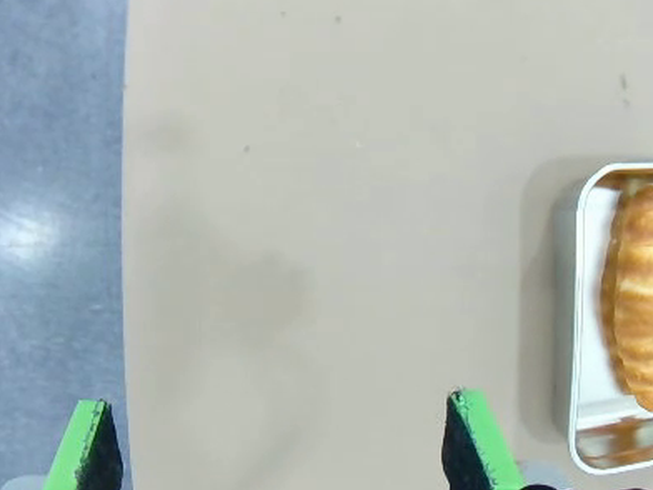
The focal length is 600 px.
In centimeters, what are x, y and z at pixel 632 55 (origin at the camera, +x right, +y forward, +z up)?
(20.5, 35.7, 12.6)

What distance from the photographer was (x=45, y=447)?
4.076ft

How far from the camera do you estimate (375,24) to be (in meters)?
0.349

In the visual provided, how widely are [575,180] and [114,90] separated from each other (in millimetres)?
1034

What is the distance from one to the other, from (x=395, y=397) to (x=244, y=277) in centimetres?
12.2

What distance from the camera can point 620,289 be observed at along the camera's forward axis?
34.7 cm

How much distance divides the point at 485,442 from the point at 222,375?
0.272 meters

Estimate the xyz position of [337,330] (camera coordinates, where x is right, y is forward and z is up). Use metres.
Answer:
(0.007, 0.367, -0.052)

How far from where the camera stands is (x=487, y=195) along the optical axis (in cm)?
36.2

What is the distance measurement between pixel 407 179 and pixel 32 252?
3.525 ft

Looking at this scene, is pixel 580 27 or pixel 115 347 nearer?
pixel 580 27

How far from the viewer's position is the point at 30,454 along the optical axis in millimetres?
1244

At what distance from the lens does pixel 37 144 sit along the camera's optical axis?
3.835 ft

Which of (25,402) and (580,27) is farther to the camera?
(25,402)

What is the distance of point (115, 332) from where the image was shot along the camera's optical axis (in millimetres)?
1212

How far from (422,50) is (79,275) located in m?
1.041

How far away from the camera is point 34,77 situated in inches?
45.45

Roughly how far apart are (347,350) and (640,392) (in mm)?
199

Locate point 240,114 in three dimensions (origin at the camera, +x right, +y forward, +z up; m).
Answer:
(-0.051, 0.352, 0.078)

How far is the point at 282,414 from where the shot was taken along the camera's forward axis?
0.371 meters
